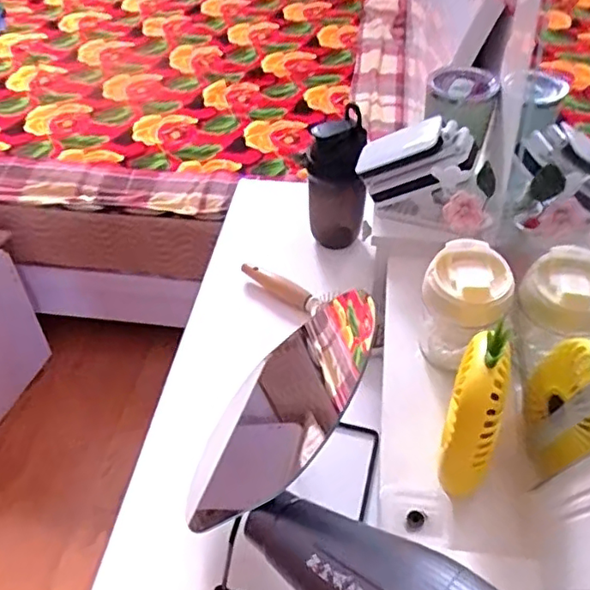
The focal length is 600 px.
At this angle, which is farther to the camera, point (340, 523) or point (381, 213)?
point (381, 213)

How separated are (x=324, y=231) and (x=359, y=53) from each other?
3.045 feet

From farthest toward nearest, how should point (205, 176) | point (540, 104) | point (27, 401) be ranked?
point (27, 401) → point (205, 176) → point (540, 104)

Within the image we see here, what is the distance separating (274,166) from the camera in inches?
51.00

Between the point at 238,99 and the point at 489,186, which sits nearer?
the point at 489,186

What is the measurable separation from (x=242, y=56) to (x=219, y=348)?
1.113 metres

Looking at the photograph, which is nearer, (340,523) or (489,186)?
(340,523)

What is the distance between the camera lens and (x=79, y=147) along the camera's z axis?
134.7cm

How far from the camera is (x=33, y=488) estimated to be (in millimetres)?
1258

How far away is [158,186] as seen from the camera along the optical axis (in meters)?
1.273

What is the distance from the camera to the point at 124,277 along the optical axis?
140.7 cm

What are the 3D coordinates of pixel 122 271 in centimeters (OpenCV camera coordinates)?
(-40.6, -5.5, 139.9)

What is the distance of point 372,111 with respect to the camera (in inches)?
54.60

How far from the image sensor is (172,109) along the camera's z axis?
4.802 ft

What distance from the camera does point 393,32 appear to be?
63.59 inches

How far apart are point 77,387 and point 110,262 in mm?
336

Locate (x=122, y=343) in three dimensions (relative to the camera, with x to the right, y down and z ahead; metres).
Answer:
(-0.441, 0.124, 1.520)

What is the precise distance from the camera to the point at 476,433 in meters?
0.418

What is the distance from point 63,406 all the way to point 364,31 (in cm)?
126.1

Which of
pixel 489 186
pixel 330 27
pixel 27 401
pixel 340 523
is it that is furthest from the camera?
pixel 330 27

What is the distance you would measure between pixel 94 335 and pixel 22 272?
0.793ft

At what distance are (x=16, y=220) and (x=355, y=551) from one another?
1208mm

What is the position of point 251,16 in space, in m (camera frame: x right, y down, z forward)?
(-0.136, -0.872, 1.864)
